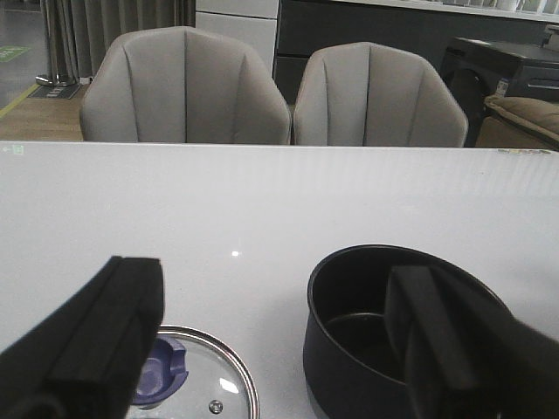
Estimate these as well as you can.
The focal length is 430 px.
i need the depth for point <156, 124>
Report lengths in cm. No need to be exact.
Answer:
approx. 107 centimeters
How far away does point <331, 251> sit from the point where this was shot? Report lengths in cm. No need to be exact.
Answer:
approx. 56 centimeters
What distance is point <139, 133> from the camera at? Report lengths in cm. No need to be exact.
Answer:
approx. 105 centimeters
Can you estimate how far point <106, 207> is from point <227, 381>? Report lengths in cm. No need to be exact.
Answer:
approx. 34 centimeters
